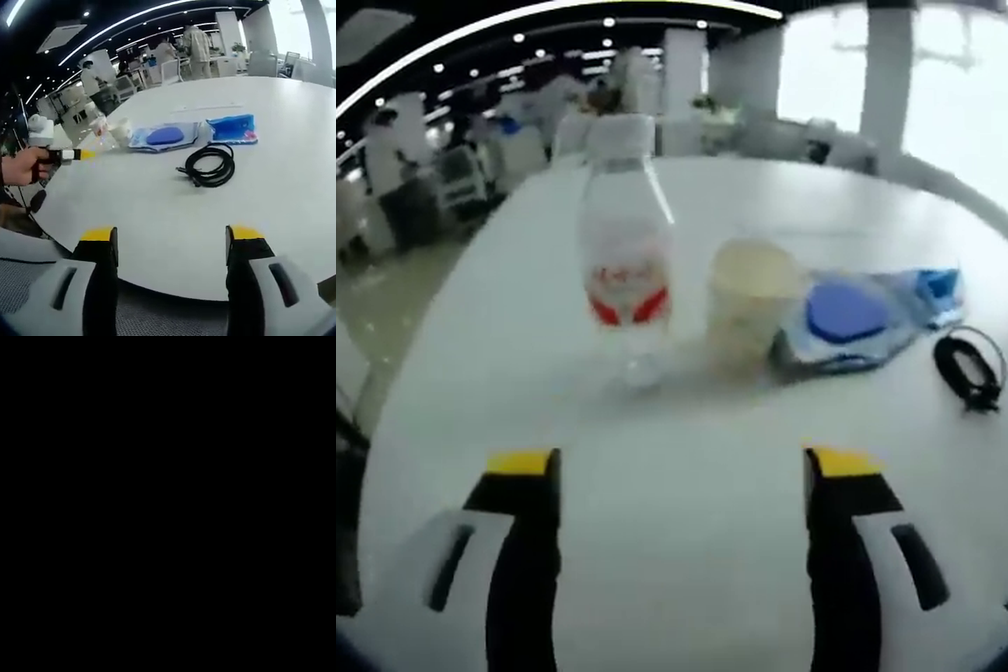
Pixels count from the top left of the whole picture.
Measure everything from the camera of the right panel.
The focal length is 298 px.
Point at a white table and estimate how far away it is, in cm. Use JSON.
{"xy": [680, 560], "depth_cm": 12.7}
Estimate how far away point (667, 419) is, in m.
0.196
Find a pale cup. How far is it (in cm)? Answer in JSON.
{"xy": [751, 301], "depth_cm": 17.6}
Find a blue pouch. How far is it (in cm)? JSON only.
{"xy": [856, 319], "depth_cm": 25.3}
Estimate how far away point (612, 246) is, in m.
0.149
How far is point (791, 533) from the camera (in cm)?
13.5
